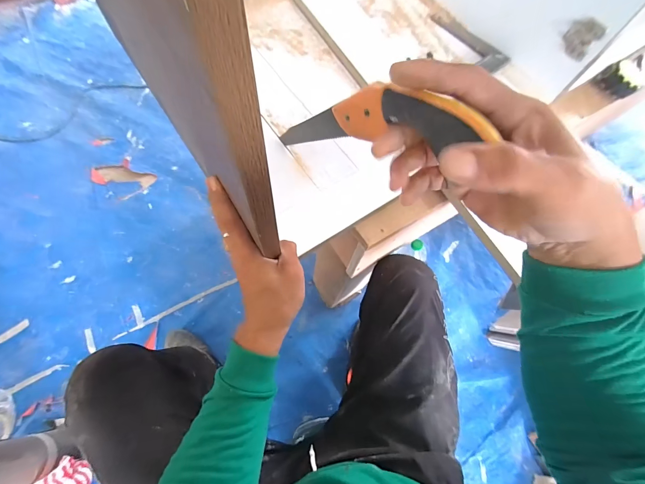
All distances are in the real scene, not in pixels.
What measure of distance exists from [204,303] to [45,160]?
2.906ft

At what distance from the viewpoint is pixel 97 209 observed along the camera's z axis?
3.655 ft

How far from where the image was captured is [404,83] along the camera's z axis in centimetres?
20.7

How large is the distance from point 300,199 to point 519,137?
0.297 meters

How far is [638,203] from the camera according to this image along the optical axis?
1.260 meters

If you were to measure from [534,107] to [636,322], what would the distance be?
0.574ft

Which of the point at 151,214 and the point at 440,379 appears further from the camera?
the point at 151,214

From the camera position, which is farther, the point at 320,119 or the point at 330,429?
the point at 330,429

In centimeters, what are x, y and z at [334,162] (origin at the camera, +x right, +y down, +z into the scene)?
(1.8, -12.5, 47.2)

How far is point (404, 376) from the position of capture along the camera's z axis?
500 millimetres

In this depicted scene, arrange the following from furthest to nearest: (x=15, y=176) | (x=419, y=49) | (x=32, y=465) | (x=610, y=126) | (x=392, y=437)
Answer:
1. (x=610, y=126)
2. (x=15, y=176)
3. (x=32, y=465)
4. (x=419, y=49)
5. (x=392, y=437)

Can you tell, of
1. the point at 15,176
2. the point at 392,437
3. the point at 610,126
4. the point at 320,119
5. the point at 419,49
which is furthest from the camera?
the point at 610,126

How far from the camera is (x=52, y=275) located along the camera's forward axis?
101.1 centimetres

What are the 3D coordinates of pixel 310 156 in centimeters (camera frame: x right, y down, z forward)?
(-1.9, -13.7, 47.9)

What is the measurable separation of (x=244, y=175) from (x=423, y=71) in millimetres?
136

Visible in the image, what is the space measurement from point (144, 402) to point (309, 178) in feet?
1.306

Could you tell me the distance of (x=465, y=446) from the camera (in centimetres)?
89.3

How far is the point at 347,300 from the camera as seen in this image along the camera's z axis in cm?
102.1

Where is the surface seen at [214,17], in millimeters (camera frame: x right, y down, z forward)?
(-39, -81, 109)

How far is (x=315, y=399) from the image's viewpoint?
0.908 meters

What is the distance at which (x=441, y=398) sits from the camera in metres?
0.495

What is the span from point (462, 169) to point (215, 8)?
137 millimetres

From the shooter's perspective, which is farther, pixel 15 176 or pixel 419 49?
pixel 15 176
